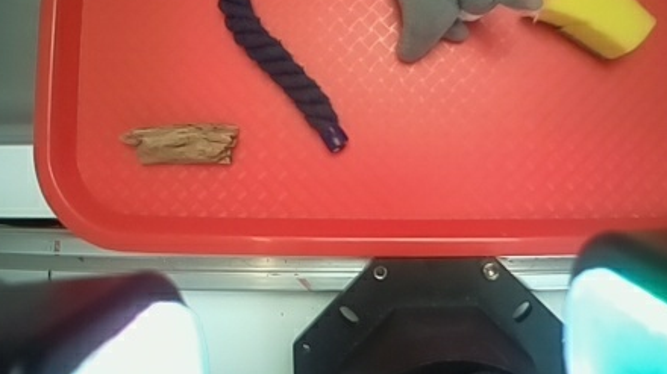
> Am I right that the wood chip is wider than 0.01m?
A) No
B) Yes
B
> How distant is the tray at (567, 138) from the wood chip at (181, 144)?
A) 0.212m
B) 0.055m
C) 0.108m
A
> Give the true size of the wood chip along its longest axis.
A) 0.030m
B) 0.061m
B
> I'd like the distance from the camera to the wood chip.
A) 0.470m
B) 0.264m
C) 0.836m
B
